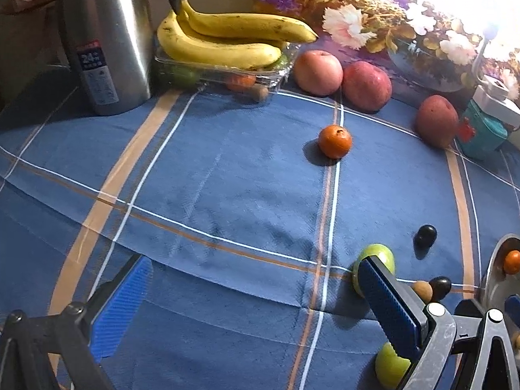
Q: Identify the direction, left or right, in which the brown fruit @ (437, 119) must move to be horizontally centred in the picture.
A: left
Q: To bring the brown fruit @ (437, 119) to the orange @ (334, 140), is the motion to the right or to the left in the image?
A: left
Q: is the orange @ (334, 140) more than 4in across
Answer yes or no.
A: no
